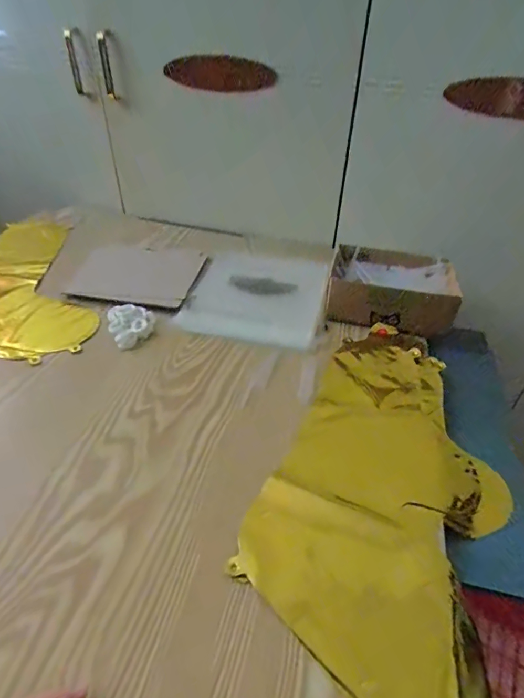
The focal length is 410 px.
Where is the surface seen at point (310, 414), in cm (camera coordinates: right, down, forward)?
(5.6, 7.7, 47.6)

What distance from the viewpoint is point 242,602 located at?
32.4cm

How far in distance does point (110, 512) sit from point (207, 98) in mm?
668

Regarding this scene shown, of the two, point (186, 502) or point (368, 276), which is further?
point (368, 276)

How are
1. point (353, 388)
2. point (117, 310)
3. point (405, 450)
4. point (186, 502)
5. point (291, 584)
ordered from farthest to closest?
point (117, 310)
point (353, 388)
point (405, 450)
point (186, 502)
point (291, 584)

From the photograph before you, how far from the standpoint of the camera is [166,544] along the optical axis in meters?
0.361

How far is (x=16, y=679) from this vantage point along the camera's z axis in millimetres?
280

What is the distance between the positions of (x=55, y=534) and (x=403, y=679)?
0.300m

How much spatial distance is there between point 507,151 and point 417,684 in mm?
785

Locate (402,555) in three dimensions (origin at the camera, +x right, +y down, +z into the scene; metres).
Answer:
(0.123, 0.180, 0.357)

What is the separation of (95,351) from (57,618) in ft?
1.094

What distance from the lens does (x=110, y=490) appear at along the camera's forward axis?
40.1 centimetres

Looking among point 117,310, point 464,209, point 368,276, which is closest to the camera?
point 117,310

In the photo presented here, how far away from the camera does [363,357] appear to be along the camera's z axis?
565mm

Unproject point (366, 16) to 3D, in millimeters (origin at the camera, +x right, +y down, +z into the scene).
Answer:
(163, -519, 638)

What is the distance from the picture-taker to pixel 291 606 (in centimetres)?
32.2

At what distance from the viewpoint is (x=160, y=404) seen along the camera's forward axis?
48.9 centimetres

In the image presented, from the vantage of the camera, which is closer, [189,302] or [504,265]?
[189,302]

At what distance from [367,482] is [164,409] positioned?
0.242 metres

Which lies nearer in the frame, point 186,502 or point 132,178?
point 186,502

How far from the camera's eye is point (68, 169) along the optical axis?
685 mm

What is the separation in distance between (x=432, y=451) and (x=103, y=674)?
13.93 inches

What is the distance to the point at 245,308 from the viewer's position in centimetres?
67.1
